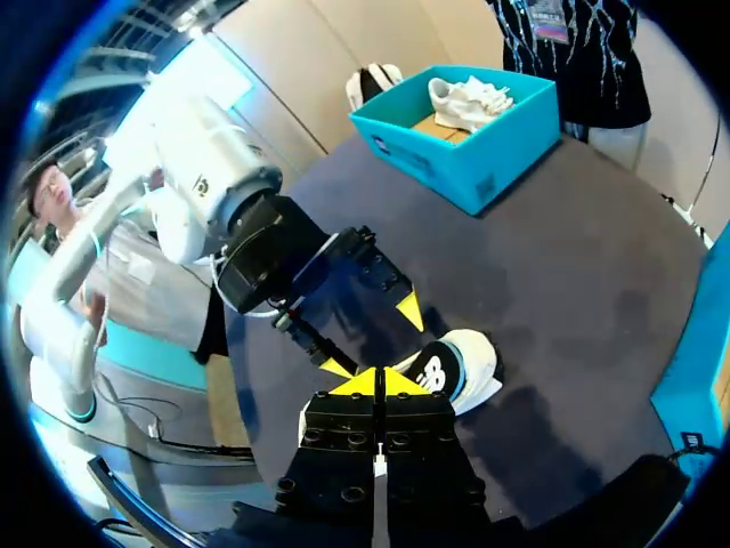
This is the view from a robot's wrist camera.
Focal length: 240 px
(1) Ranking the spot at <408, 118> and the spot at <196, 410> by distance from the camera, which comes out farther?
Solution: The spot at <196, 410>
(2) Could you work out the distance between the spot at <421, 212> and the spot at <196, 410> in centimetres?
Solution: 261 centimeters
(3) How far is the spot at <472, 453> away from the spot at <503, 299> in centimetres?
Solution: 21 centimeters
